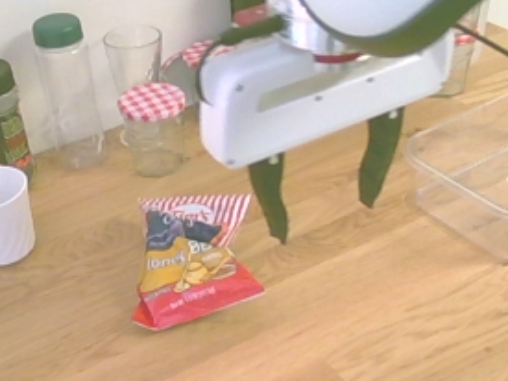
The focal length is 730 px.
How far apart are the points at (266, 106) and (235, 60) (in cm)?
4.0
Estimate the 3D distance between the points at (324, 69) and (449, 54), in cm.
10.7
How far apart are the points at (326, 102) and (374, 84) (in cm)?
4.1
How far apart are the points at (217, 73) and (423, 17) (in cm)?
18.2
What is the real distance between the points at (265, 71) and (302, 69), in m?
0.030
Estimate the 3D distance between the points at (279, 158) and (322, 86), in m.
0.062
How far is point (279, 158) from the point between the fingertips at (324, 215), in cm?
9.7
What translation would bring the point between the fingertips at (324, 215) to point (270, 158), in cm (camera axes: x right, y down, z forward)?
-5.2, -4.3, -7.9
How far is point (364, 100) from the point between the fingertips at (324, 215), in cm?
11.7
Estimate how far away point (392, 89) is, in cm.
54.1
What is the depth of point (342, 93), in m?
0.521
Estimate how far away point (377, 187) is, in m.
0.606
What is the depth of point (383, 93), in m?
0.539
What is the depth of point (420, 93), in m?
0.556
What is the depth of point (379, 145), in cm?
57.8
